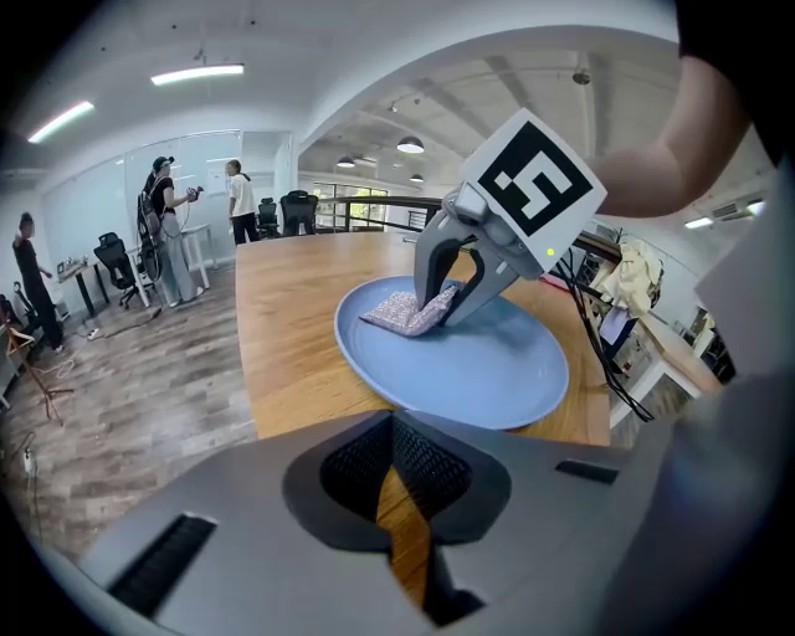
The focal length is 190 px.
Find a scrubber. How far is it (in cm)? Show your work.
Location: (401, 311)
Edge pixels: (362, 319), (448, 308)
Size in the image = sqrt((448 - 362)^2 + (319 - 308)^2) = 87 px
Actual size: about 10.0 cm
Distance from the camera = focal length * actual size / size in the image = 190 * 10.0 / 87 = 21.8 cm
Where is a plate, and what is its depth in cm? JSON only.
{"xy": [497, 367], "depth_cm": 17.8}
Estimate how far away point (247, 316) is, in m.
0.219
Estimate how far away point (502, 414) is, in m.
0.128
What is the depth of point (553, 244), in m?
0.095
